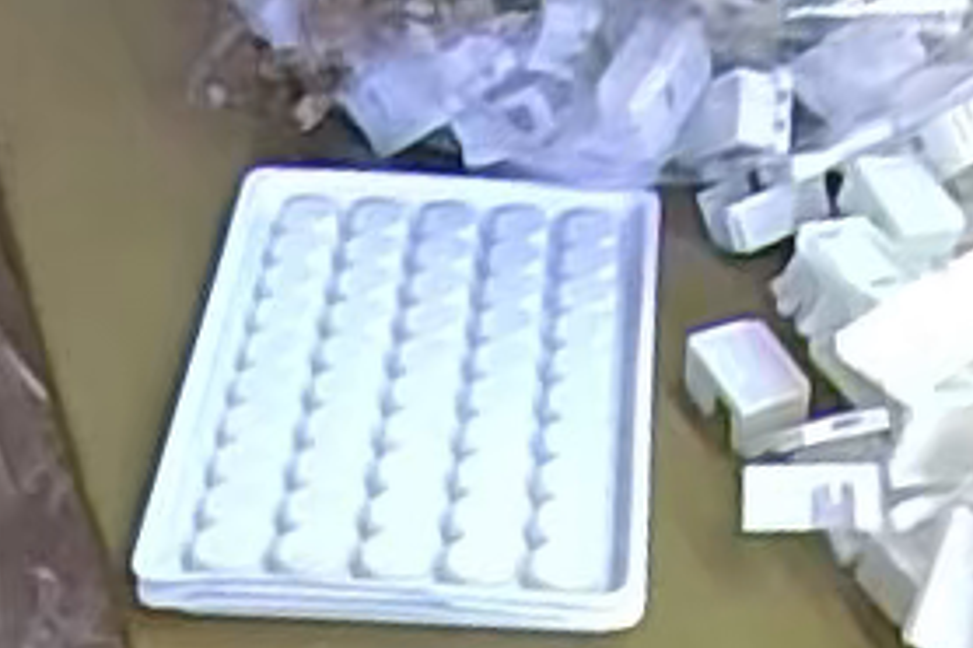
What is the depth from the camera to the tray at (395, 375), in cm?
42.5
